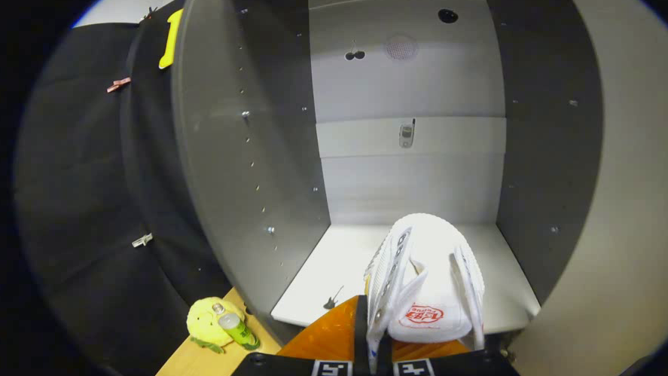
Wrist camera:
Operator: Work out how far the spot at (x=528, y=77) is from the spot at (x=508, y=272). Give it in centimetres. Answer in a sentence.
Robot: As the crow flies, the spot at (x=528, y=77) to the spot at (x=508, y=272) is 32.5 cm.
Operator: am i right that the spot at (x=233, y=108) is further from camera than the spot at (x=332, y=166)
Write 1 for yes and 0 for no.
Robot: 0
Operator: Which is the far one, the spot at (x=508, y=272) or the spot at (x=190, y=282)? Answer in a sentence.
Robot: Of the spot at (x=508, y=272) and the spot at (x=190, y=282), the camera is farther from the spot at (x=190, y=282).
